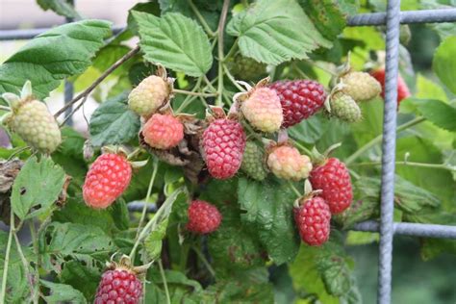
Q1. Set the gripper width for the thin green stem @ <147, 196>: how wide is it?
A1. 0.002m

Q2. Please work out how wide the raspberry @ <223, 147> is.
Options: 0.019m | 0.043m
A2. 0.019m

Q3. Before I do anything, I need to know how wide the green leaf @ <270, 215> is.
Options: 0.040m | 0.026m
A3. 0.026m

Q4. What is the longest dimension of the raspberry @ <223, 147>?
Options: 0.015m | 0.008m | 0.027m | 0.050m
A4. 0.027m

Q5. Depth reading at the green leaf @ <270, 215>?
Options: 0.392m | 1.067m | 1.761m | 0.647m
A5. 0.647m

